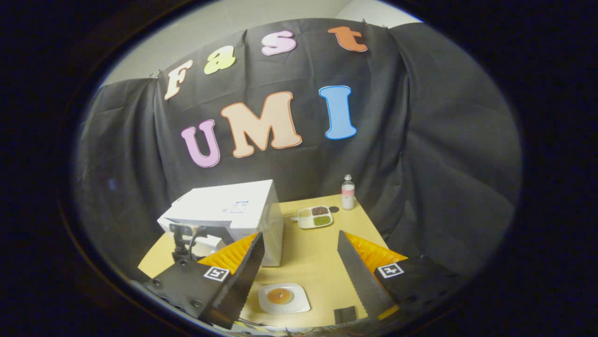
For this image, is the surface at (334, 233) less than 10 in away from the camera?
No
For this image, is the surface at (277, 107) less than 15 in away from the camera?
No
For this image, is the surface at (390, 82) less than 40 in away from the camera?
Yes
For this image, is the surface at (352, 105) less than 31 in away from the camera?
Yes
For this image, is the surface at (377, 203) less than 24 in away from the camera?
No
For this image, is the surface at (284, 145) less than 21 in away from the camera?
No
